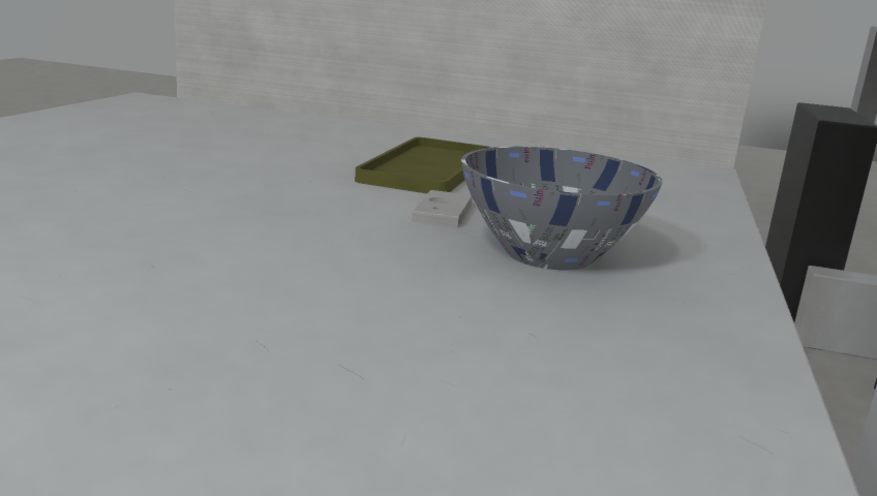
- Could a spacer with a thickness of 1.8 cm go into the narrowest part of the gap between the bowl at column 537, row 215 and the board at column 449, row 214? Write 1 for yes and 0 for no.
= 1
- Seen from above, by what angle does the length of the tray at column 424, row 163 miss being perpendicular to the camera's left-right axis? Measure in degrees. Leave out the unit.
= 16
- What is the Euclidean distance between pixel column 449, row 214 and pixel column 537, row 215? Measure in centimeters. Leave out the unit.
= 14.2
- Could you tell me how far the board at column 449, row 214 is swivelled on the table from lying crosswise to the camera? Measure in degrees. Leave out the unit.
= 79
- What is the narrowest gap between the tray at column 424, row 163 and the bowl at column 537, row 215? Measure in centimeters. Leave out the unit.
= 11.3
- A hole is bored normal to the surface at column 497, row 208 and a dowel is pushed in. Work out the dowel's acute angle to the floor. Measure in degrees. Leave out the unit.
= 27
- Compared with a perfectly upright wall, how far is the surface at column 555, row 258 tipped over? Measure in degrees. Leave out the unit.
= 39
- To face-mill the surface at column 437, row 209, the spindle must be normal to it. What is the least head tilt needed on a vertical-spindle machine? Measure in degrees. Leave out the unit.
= 1
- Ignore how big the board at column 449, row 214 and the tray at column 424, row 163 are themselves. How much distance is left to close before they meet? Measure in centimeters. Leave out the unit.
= 2.0
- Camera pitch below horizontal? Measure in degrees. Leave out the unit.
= 19
